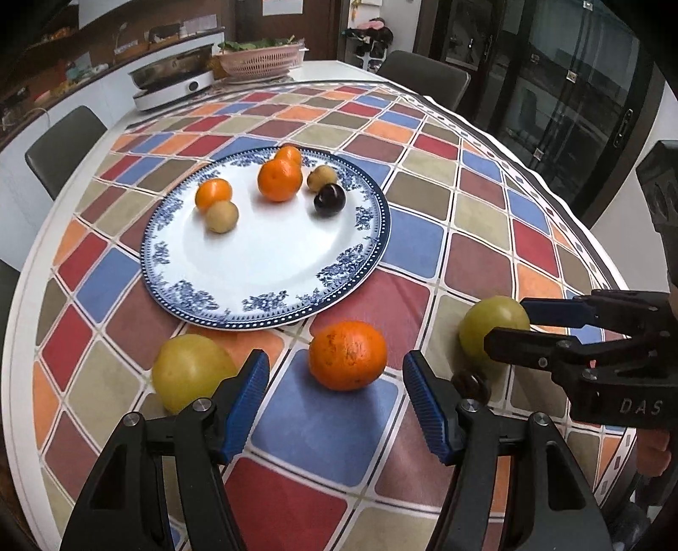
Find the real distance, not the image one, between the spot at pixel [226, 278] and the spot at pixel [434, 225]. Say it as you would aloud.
One hundred eighty-four millimetres
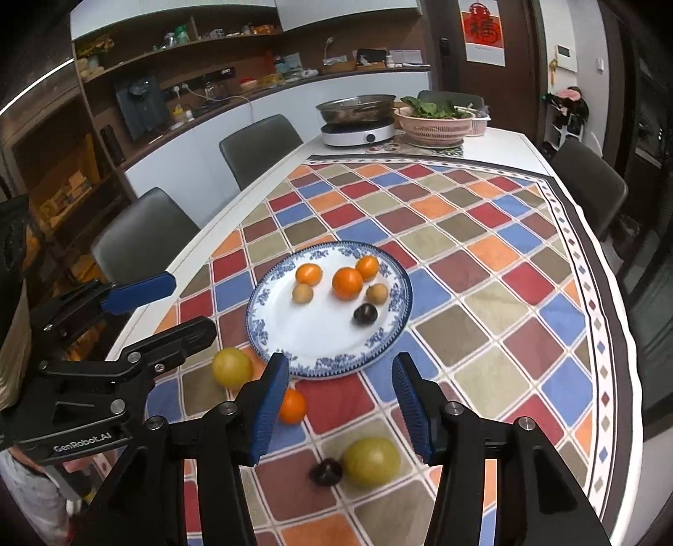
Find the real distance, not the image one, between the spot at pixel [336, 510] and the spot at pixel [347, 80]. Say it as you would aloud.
Two thousand one hundred eighteen millimetres
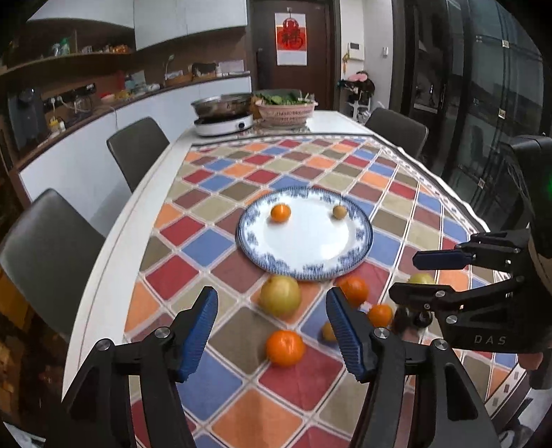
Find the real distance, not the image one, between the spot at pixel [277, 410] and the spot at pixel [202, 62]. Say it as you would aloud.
Two thousand three hundred eighty-eight millimetres
